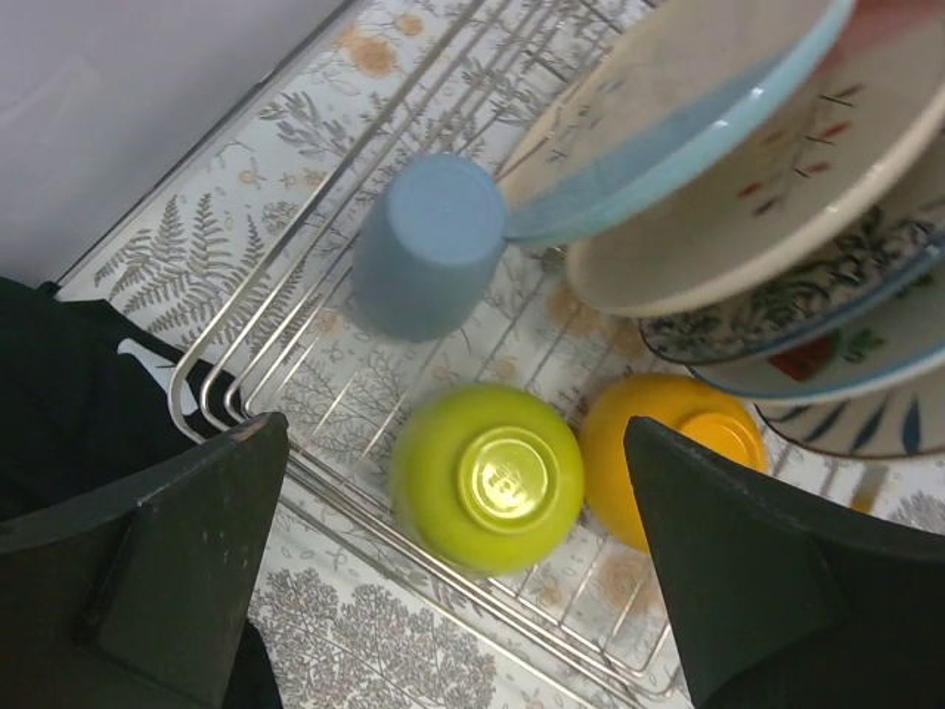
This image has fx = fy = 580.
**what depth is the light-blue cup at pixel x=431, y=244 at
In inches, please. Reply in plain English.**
Seen from the camera, the light-blue cup at pixel x=431, y=244 lies at a depth of 9.5 in.

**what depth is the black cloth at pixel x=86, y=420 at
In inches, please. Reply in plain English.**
Seen from the camera, the black cloth at pixel x=86, y=420 lies at a depth of 10.1 in.

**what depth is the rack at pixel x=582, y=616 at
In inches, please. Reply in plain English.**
Seen from the camera, the rack at pixel x=582, y=616 lies at a depth of 14.1 in.

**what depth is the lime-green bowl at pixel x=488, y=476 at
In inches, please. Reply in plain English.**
Seen from the camera, the lime-green bowl at pixel x=488, y=476 lies at a depth of 11.0 in.

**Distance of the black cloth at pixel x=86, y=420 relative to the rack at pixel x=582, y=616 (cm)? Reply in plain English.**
The actual distance between the rack at pixel x=582, y=616 and the black cloth at pixel x=86, y=420 is close to 29.5 cm.

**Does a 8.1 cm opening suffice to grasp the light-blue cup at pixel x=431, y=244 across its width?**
yes

